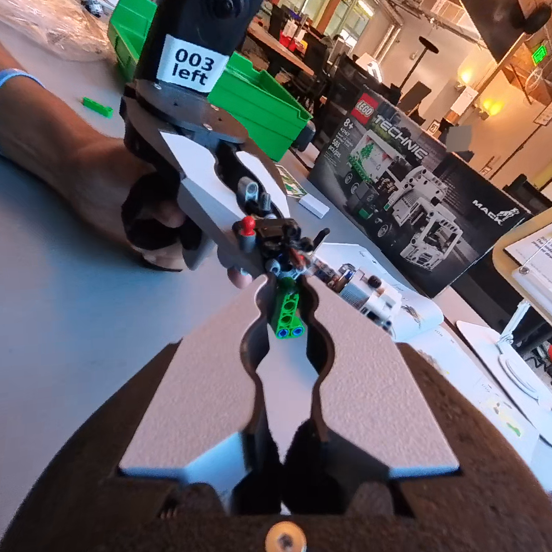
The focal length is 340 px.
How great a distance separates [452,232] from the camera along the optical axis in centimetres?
55.5

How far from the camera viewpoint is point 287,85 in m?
4.726

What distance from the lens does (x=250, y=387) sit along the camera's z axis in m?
0.079

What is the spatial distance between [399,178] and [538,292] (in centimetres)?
28.7

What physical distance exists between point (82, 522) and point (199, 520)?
0.069 feet

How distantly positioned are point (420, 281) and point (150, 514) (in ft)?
2.001

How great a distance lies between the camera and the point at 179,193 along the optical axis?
0.573ft

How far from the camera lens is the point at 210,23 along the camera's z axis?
0.211 m

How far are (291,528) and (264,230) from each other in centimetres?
11.7

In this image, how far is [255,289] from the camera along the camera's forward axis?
0.120 meters

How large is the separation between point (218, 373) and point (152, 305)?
0.629 ft

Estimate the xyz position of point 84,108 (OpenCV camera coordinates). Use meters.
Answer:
(-0.229, -0.198, 0.441)

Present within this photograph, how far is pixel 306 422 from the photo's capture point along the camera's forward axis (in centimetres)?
24.0

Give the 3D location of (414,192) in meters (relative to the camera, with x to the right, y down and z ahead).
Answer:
(0.242, -0.141, 0.588)

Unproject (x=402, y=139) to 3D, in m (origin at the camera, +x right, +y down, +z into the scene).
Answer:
(0.219, -0.230, 0.595)

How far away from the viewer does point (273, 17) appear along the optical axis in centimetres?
503.9

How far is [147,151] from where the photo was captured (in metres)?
0.181
